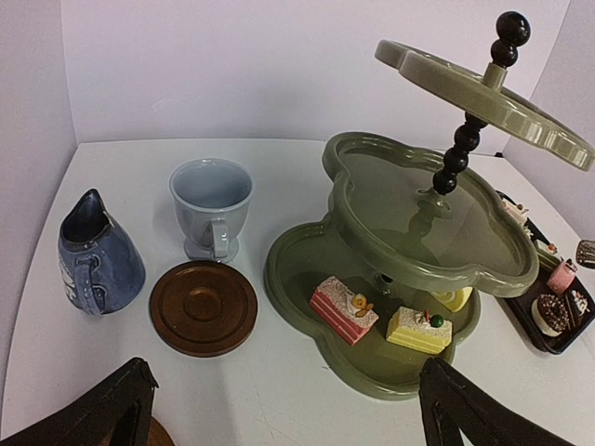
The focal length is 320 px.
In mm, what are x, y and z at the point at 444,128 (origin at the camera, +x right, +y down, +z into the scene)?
(386, -220, 697)

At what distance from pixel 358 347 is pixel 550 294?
0.400 m

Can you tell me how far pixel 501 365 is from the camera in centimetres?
30.2

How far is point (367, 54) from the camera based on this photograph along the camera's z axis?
1.730ft

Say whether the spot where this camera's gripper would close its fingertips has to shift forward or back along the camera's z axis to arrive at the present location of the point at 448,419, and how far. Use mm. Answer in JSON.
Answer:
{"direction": "back", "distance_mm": 18}

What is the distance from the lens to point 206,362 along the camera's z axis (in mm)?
264

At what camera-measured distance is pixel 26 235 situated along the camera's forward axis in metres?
0.295

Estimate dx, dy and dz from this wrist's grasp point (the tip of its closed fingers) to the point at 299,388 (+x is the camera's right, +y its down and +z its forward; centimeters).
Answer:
(1.0, 10.5, 16.9)

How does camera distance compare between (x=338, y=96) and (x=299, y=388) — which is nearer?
(x=299, y=388)

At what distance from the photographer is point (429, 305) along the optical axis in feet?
1.168

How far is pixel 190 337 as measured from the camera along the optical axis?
0.891ft

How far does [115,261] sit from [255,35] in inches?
16.14

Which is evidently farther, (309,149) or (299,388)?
(309,149)

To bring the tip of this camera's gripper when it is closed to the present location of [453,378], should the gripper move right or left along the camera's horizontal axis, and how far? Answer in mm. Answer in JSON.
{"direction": "right", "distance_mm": 48}

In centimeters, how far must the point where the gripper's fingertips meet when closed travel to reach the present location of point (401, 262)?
12.7

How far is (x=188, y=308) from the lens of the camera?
29.6cm

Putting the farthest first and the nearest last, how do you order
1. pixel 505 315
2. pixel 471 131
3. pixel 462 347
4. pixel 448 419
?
pixel 505 315
pixel 462 347
pixel 471 131
pixel 448 419

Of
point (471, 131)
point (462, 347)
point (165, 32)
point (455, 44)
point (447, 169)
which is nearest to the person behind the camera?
point (471, 131)

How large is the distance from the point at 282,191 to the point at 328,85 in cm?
24.2

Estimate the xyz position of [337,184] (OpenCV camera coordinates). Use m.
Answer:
(0.040, -0.027, 0.253)

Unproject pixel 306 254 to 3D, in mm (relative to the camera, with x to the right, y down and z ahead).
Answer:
(21, 44, 383)

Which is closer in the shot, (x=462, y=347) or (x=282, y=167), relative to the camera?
(x=462, y=347)

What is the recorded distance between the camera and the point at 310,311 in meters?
0.321

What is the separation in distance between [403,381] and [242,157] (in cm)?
41.5

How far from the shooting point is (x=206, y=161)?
329 mm

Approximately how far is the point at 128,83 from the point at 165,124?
10.7 cm

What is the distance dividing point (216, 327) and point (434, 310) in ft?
0.844
